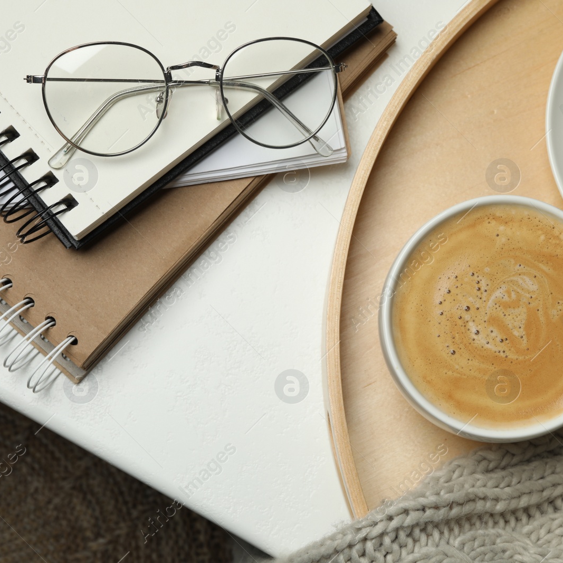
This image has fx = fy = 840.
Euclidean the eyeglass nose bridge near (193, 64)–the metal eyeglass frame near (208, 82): 1 cm
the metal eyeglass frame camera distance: 38 cm
